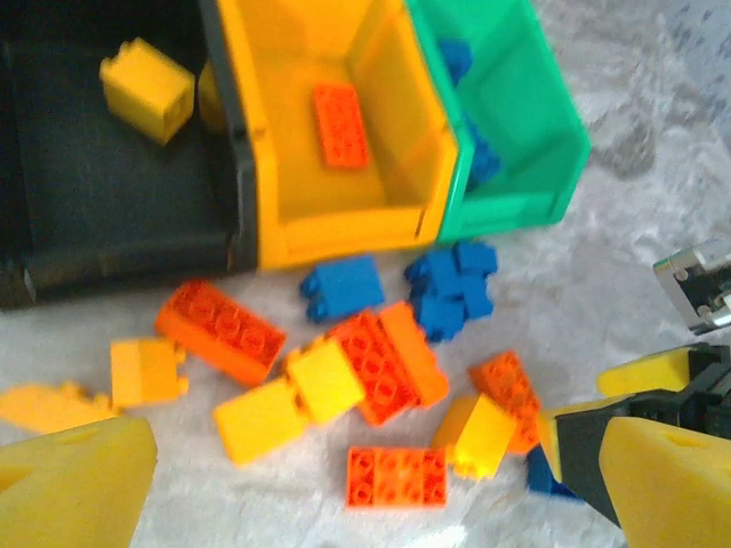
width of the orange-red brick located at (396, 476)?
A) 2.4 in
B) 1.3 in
B) 1.3 in
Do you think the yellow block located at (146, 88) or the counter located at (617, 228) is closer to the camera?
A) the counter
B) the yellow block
B) the yellow block
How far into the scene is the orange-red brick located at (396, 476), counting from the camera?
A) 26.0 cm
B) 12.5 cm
A) 26.0 cm
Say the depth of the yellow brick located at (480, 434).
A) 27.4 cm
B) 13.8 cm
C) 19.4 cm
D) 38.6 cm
A) 27.4 cm
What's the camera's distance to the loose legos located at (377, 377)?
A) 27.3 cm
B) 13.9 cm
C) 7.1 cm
A) 27.3 cm
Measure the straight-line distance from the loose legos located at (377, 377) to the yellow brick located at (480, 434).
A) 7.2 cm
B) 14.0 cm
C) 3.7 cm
A) 7.2 cm
